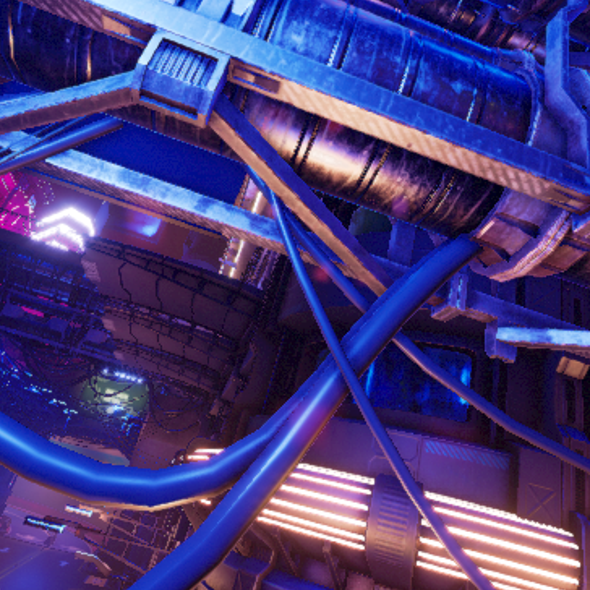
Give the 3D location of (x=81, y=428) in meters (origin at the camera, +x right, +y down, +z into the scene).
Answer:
(-25.11, 15.09, 67.03)

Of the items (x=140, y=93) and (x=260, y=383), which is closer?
(x=140, y=93)

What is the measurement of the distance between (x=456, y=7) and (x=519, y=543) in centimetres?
602

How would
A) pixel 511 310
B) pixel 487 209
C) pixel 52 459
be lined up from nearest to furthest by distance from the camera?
pixel 52 459 < pixel 487 209 < pixel 511 310

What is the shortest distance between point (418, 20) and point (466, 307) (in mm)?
2665

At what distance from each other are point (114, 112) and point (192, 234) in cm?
7035

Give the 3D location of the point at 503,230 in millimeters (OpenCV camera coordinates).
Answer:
(1463, -462, 3526)

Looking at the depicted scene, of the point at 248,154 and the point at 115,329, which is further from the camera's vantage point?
the point at 115,329

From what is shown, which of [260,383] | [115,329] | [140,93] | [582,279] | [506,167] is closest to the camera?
[140,93]

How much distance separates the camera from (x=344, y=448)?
7228mm

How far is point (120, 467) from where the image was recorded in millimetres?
3061

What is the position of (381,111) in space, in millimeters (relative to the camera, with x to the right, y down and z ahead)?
(467, -996, 2642)

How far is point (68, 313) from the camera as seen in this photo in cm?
3361

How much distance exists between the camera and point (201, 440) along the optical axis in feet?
31.5

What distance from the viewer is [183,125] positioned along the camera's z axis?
342 centimetres

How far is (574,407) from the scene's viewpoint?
6870mm

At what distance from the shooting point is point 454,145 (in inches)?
106

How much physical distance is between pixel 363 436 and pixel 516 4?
5.44 metres

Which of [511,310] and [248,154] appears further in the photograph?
[511,310]

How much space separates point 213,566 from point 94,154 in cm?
342

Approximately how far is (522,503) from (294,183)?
5070mm

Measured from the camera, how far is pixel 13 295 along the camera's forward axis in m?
33.2

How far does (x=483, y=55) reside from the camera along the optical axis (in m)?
4.40
